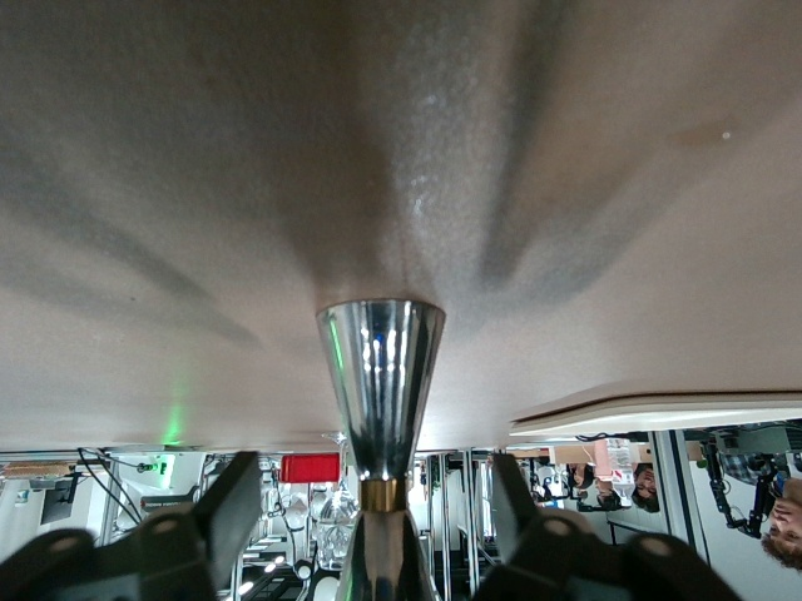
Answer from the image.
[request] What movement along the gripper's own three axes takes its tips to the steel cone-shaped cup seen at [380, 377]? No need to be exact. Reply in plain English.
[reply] You'd move 0 cm to the right, 4 cm up and 3 cm back.
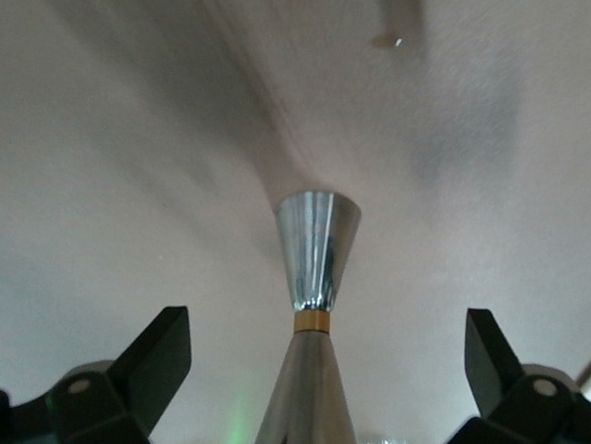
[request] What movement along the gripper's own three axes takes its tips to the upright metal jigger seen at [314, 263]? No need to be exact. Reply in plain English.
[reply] You'd move 1 cm to the left, 2 cm up and 3 cm forward.
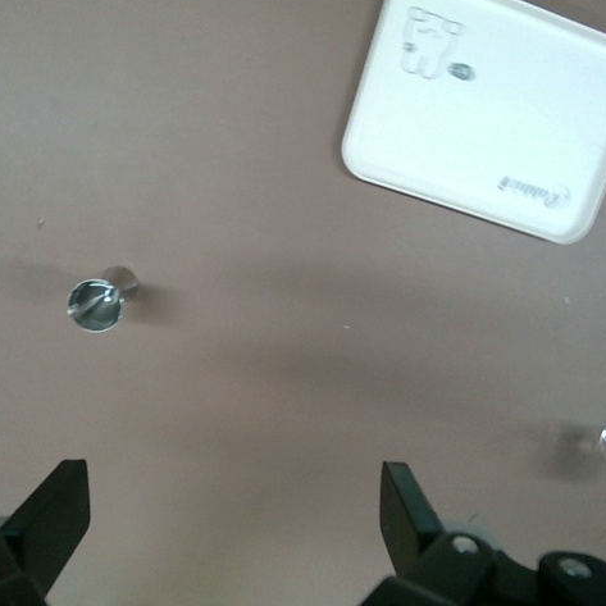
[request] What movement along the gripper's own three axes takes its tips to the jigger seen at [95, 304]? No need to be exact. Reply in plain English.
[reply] You'd move 14 cm to the left, 4 cm up and 28 cm forward.
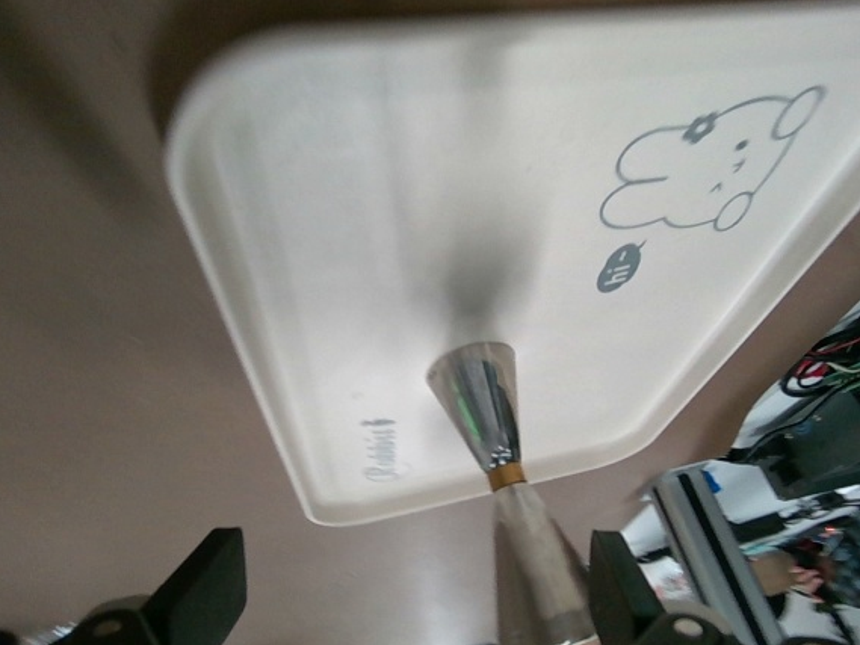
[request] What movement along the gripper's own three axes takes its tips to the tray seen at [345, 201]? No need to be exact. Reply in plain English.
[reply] You'd move 2 cm to the left, 10 cm up and 0 cm forward.
